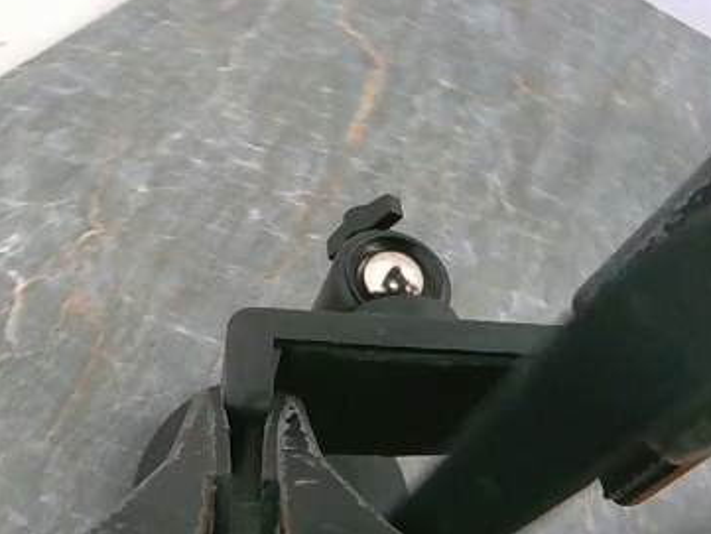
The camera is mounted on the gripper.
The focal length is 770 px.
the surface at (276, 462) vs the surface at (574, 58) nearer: The surface at (276, 462).
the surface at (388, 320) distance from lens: 0.146 meters.
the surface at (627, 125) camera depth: 0.521 meters.
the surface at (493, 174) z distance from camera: 0.462 meters.
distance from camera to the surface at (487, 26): 0.546 meters.
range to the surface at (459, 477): 0.114 meters.
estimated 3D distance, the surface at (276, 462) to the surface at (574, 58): 0.499 meters.
